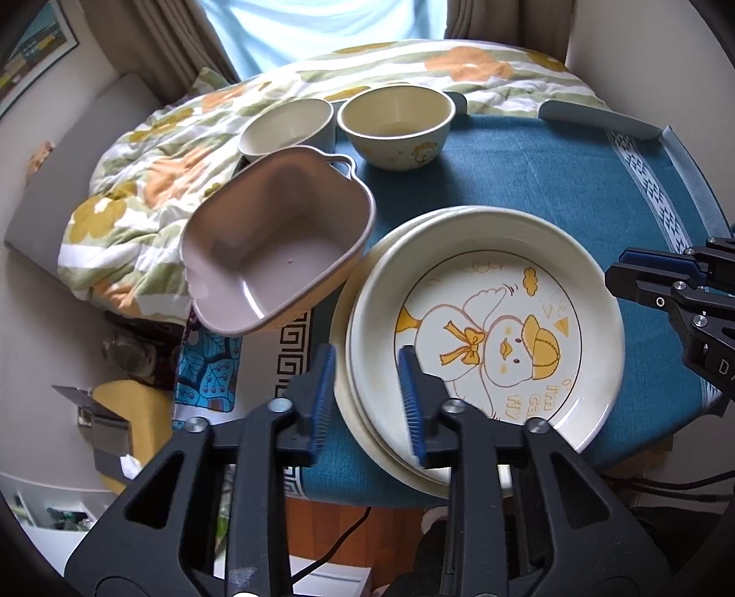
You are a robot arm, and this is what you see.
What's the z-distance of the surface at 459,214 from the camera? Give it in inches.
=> 7.0in
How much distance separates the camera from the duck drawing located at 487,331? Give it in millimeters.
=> 167mm
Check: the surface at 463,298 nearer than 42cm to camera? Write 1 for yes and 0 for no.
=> 1
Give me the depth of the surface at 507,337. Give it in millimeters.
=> 163mm
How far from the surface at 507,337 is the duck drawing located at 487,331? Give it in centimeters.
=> 1.4cm
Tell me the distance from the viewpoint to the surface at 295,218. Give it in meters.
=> 0.262m
